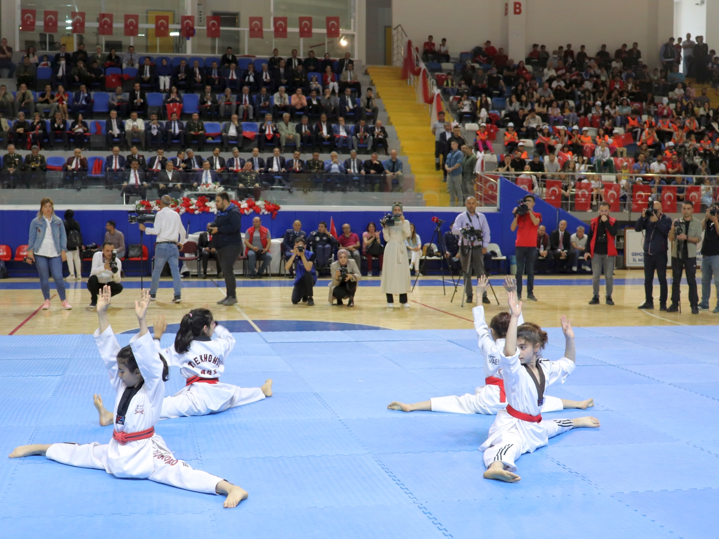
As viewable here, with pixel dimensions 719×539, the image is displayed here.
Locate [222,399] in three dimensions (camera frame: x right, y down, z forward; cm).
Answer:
(-115, 109, 617)

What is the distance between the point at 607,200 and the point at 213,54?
1628cm

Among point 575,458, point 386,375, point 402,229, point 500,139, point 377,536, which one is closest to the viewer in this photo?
point 377,536

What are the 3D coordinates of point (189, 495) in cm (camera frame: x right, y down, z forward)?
(-100, 133, 432)

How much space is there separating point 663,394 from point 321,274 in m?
12.3

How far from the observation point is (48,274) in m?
12.4

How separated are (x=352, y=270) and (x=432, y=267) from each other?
7.21 metres

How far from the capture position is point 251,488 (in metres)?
4.44

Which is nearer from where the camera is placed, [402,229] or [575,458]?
[575,458]

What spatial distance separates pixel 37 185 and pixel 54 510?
53.0ft

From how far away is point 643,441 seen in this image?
18.0ft

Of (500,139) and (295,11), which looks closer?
(500,139)

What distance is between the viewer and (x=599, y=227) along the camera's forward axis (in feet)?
44.1

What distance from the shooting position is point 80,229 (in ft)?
59.0

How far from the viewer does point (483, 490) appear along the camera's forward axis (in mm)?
4485

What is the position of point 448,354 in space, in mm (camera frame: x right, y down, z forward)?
(1056, 1003, 8819)

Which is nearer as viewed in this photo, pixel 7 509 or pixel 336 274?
pixel 7 509

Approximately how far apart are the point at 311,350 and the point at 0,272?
11.6m

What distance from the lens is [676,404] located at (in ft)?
21.7

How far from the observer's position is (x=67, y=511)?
3.99m

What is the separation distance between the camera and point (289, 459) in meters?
5.00

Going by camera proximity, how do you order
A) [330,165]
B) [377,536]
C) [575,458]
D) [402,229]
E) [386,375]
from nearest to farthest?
1. [377,536]
2. [575,458]
3. [386,375]
4. [402,229]
5. [330,165]

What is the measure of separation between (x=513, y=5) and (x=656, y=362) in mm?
26381
